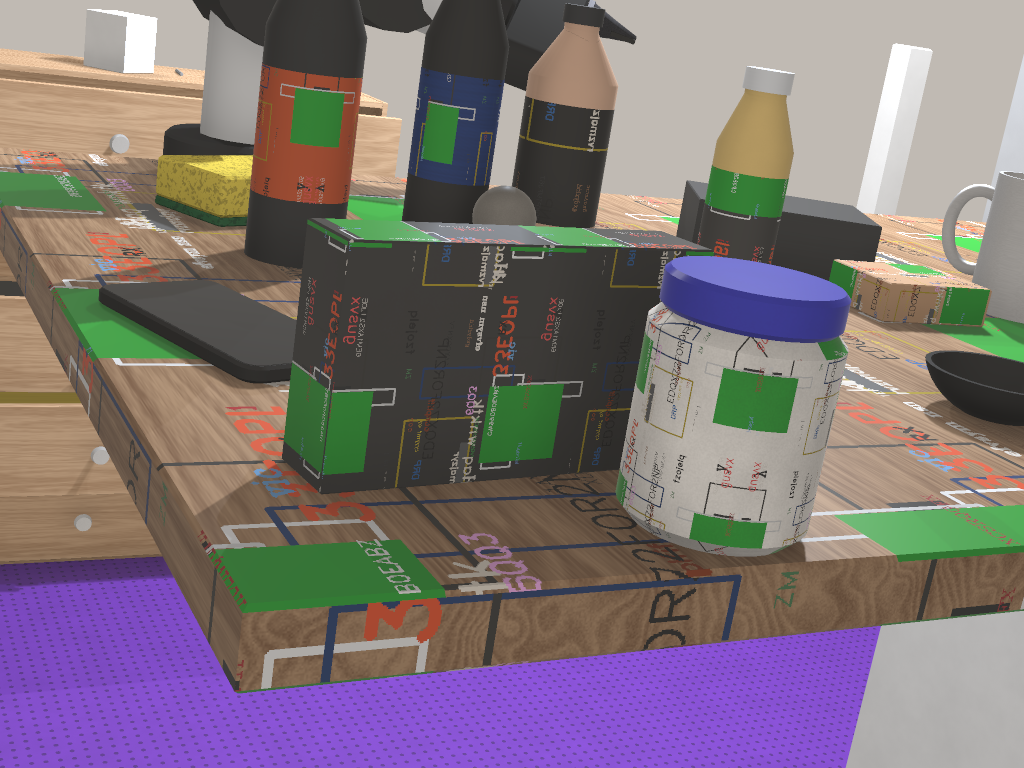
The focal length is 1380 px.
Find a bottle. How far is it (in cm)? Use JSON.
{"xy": [567, 124], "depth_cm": 99.6}
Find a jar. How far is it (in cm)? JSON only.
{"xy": [733, 405], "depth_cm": 47.3}
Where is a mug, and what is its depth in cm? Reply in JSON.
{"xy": [996, 244], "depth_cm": 101.3}
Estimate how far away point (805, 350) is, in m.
0.473
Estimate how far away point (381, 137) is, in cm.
213.6
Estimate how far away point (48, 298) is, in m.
0.710
